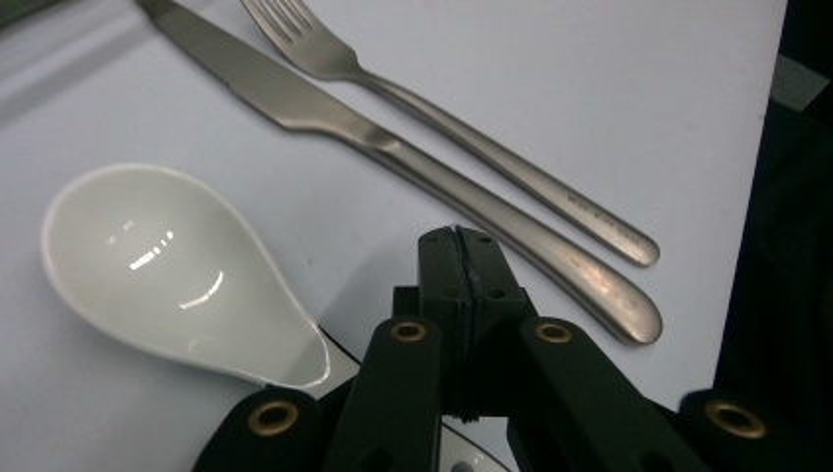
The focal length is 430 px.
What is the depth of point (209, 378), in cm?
11.2
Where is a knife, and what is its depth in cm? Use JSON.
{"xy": [279, 93], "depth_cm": 15.4}
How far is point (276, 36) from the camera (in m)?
0.166
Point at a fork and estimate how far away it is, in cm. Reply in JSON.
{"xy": [301, 38], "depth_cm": 17.0}
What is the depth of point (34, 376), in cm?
10.5
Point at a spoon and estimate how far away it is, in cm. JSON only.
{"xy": [164, 270], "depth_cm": 10.6}
